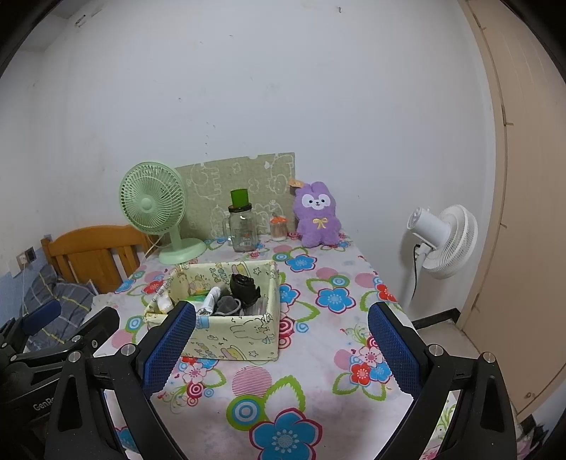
Prompt: With pixel columns counted from the left edge, is the white floor fan's column minus the centre column positive or negative?
Response: positive

Prompt: To help a person at the camera spot the white floor fan, should I tell them it's left or right of the purple plush rabbit?
Response: right

